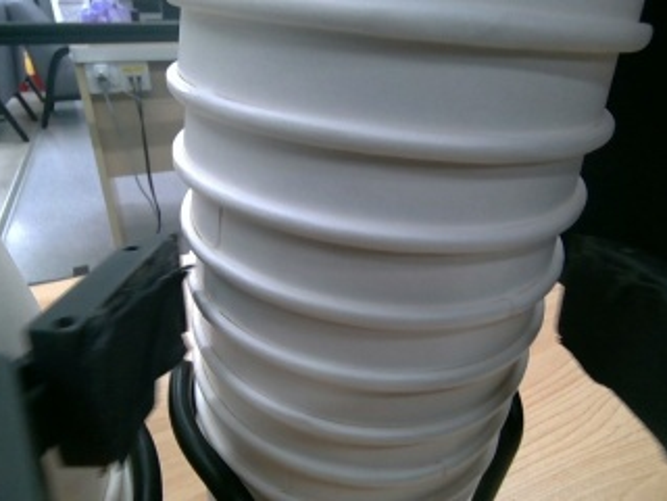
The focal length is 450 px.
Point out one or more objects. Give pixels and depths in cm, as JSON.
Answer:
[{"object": "ribbed rims", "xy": [376, 209], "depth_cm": 5.6}]

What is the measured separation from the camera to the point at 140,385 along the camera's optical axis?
77 millimetres

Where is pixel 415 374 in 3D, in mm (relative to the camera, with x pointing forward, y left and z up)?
(80, -14, -22)

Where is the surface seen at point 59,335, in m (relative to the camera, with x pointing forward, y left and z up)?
(0.062, 0.038, -0.012)

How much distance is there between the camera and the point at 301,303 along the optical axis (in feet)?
0.210

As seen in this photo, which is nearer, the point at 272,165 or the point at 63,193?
the point at 272,165

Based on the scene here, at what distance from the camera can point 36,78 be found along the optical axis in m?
3.091

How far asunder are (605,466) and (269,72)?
296mm

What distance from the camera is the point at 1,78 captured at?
2612mm

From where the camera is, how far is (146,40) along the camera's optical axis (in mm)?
981

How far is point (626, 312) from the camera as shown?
80 mm

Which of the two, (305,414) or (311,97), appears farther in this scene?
(305,414)

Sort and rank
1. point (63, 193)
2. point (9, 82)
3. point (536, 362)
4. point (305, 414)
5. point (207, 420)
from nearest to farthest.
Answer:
point (305, 414)
point (207, 420)
point (536, 362)
point (63, 193)
point (9, 82)

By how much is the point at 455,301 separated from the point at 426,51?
1.59 inches

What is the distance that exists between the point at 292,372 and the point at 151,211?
1700 mm

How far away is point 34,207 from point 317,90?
2293 millimetres

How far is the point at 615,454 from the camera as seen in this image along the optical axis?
264mm

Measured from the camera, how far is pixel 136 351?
0.247 ft
